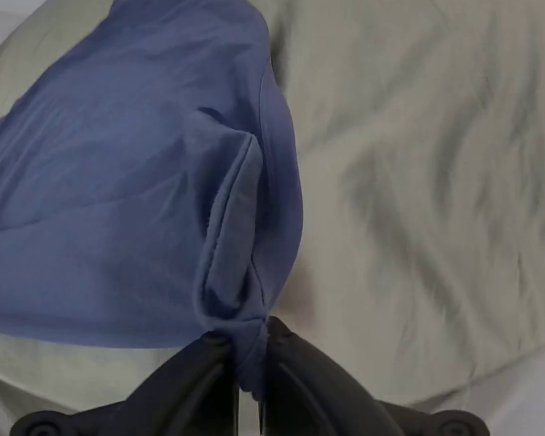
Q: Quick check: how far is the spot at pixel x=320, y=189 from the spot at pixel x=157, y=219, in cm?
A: Looks like 12.0 cm.
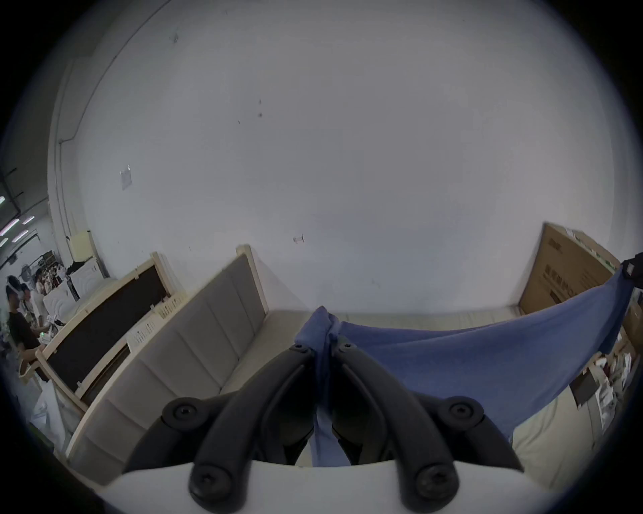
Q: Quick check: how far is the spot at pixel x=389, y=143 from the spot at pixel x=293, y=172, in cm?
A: Looks like 37.7 cm.
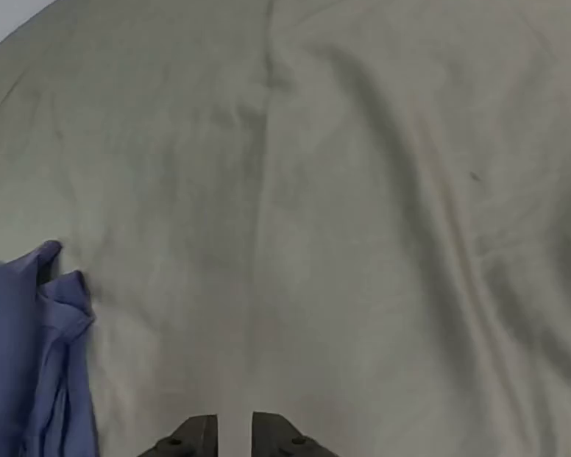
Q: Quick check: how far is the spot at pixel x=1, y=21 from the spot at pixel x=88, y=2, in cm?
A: Looks like 44.8 cm.
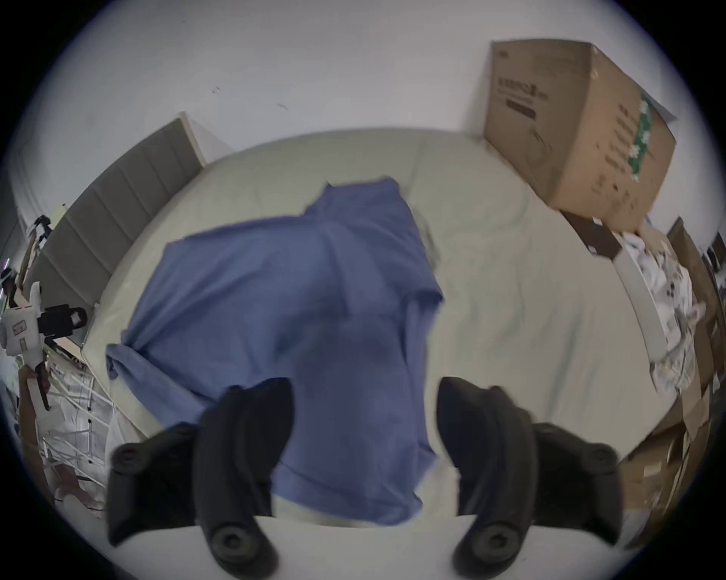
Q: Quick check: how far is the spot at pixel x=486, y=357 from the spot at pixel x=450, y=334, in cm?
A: Looks like 5.6 cm.
